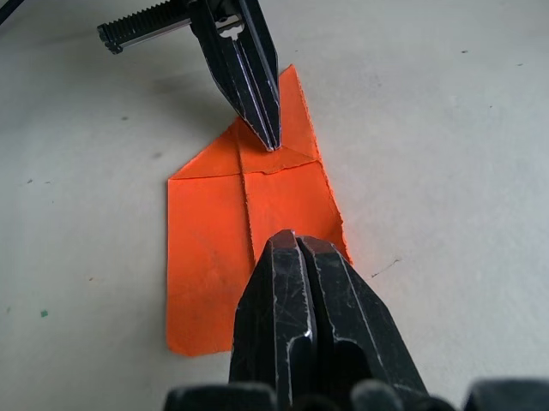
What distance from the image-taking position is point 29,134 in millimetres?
180

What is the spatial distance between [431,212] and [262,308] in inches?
4.01

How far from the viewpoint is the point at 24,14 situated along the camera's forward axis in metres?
0.240

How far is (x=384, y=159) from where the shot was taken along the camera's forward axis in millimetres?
155

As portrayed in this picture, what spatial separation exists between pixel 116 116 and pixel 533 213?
20.5 cm

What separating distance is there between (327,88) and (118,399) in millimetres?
168

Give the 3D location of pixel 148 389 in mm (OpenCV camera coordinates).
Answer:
(-43, 62, 111)

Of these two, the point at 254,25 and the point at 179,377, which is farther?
the point at 254,25

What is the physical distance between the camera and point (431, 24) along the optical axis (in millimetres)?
209

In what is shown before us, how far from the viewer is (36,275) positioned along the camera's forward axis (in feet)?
0.446

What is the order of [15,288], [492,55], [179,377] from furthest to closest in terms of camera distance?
1. [492,55]
2. [15,288]
3. [179,377]

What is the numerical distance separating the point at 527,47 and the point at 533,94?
0.041m

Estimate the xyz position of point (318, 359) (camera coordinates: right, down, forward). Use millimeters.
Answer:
(8, 28, 61)

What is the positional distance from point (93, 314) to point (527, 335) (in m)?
0.154

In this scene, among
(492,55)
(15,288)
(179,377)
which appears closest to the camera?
(179,377)

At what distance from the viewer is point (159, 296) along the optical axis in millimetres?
128

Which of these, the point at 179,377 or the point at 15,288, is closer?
the point at 179,377

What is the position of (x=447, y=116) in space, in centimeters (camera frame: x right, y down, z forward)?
(8.6, -4.4, 16.8)

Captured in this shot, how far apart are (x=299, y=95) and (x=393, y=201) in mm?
79

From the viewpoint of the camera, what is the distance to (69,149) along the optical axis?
0.566ft

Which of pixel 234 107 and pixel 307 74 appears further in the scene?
pixel 307 74

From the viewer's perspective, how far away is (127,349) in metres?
0.118

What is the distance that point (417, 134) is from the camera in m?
0.162
